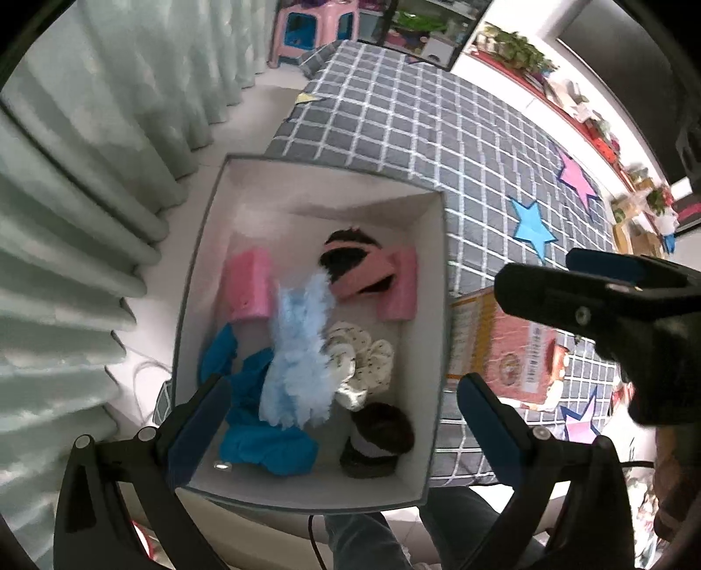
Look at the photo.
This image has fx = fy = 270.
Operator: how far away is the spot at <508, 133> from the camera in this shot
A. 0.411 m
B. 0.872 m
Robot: A
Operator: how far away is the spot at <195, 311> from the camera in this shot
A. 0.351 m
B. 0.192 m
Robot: B
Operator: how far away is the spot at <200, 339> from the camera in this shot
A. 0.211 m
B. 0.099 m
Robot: A
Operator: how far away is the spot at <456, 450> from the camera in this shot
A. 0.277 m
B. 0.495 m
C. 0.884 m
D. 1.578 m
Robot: A
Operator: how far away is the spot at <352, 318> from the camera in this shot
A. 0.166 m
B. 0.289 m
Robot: B
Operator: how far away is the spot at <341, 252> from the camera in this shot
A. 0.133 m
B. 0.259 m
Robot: B
